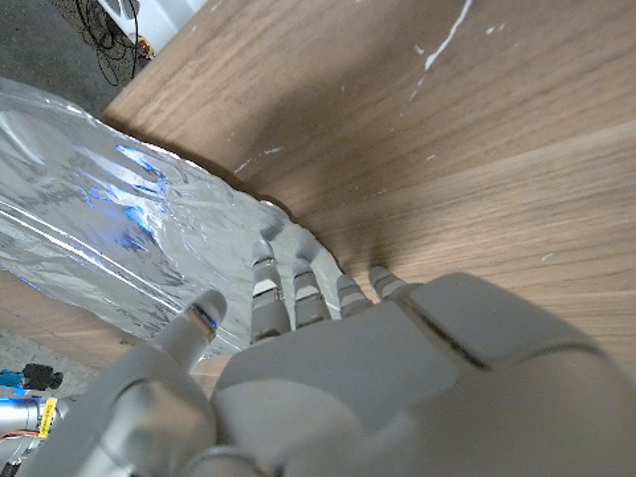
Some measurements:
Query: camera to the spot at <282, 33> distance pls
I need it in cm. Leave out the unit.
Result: 11.5
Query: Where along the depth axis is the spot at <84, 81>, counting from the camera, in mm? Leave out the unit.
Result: 937
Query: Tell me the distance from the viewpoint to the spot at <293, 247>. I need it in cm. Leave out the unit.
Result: 18.6
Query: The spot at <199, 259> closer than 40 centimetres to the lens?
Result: yep
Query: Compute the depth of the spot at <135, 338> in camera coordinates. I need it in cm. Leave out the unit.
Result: 46.7
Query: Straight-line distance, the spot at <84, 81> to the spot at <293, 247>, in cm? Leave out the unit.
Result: 122.0
